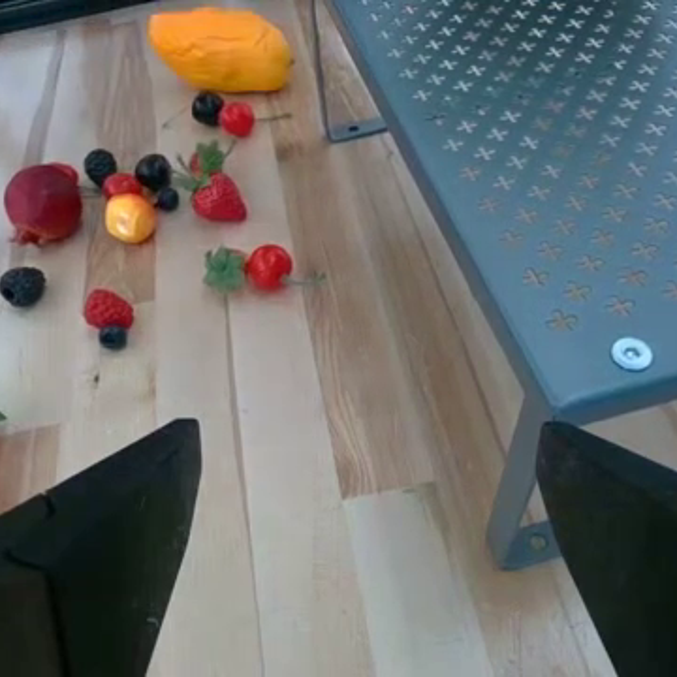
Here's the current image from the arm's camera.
Find the depth of the red round fruit at x=44, y=202.
(A) 1465 mm
(B) 599 mm
(C) 937 mm
(D) 383 mm
Answer:
(D)
Edge to edge, how wide is the red round fruit at x=44, y=202?
(A) 46 mm
(B) 141 mm
(C) 81 mm
Answer:
(A)
